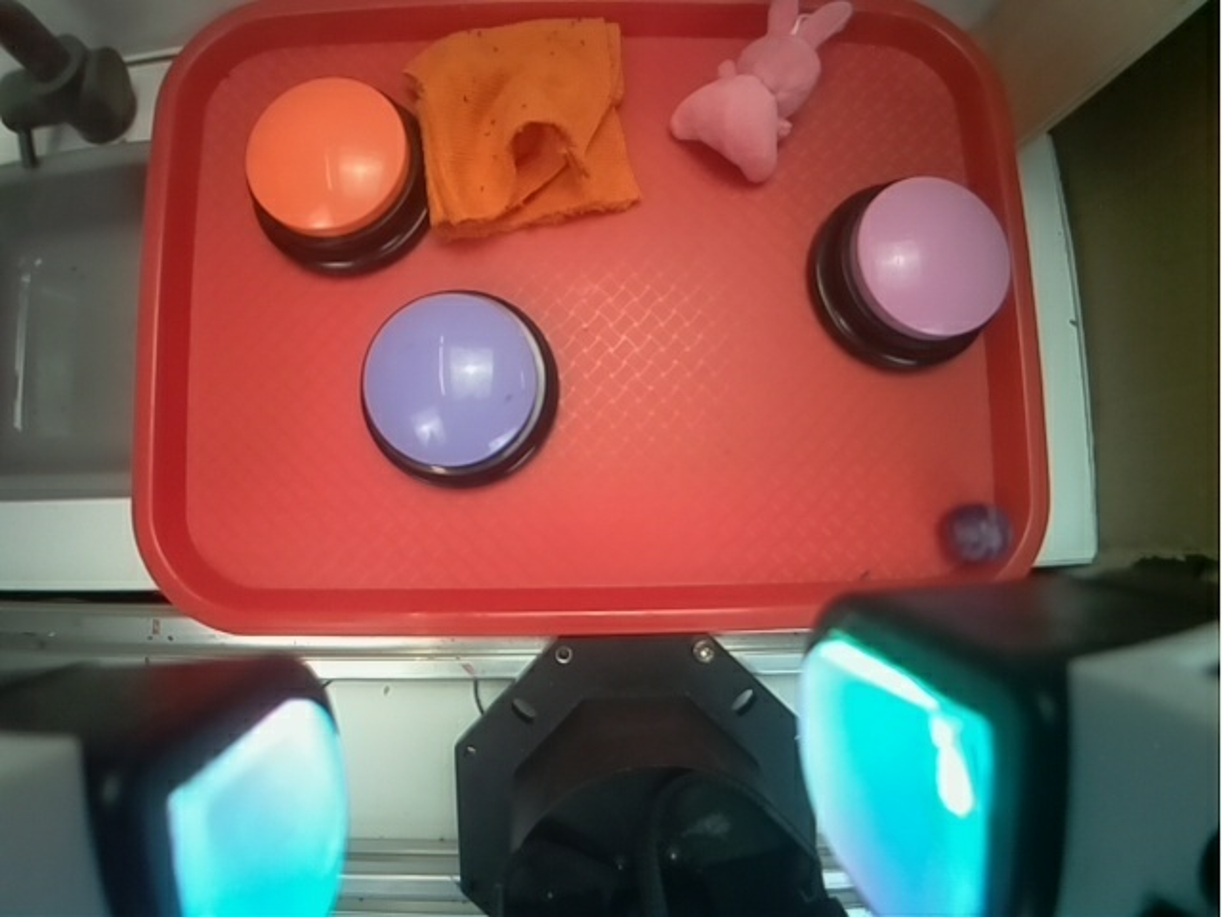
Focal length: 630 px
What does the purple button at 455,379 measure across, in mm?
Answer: 80 millimeters
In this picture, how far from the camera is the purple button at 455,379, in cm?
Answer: 25.1 centimeters
